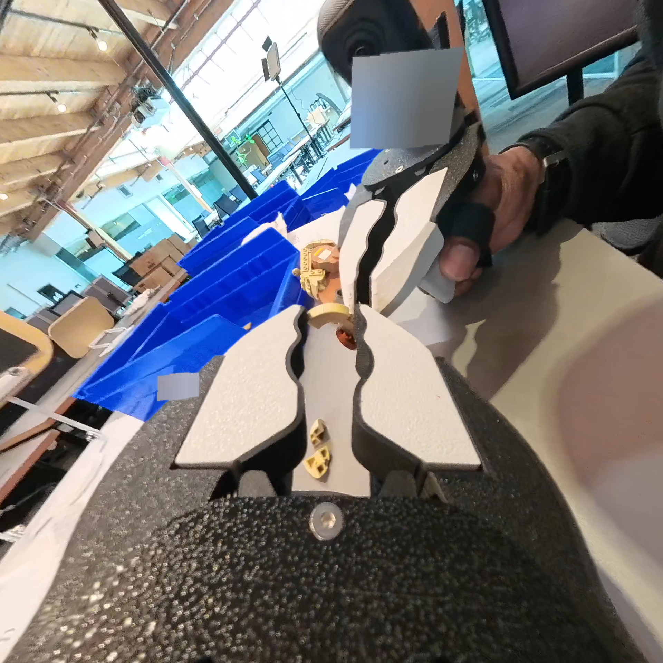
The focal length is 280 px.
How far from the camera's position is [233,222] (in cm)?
80.7

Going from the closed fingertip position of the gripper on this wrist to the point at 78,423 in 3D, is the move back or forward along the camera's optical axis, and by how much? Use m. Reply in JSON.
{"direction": "forward", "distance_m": 0.302}

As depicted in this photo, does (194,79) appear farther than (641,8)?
Yes

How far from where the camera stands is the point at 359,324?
113mm

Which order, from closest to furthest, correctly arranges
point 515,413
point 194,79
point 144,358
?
point 515,413, point 144,358, point 194,79

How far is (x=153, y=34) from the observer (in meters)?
4.378

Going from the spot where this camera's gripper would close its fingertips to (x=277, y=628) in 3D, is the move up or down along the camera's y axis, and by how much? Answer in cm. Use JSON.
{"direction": "down", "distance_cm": 5.2}

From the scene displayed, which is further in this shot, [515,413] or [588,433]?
[515,413]

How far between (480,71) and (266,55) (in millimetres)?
2848

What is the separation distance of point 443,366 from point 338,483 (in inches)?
5.42

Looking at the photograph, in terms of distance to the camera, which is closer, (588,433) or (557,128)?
(588,433)

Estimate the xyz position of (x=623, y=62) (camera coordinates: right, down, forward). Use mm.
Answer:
(1728, -1590, 1645)

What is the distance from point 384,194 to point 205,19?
6.711 metres

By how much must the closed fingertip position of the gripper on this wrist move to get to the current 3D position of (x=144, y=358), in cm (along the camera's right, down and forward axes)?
(-19.8, 4.0, 15.3)

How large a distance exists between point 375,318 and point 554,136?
0.739ft

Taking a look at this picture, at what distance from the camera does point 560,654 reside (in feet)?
0.120

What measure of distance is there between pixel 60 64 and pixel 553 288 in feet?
20.293

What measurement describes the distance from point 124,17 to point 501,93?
362.1cm

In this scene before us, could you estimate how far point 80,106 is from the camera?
462.4cm

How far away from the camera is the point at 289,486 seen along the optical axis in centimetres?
20.5

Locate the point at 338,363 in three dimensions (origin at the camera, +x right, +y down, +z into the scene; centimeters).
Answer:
(0.7, 3.1, 27.4)

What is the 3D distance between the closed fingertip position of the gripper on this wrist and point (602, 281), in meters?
0.184

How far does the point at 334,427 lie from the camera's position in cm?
22.3

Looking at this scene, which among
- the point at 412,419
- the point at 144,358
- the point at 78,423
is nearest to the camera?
the point at 412,419

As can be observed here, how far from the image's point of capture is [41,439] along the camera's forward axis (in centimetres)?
125.3

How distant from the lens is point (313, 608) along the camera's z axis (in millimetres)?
40

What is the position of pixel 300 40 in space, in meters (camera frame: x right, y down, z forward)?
(-0.520, -4.892, 4.683)
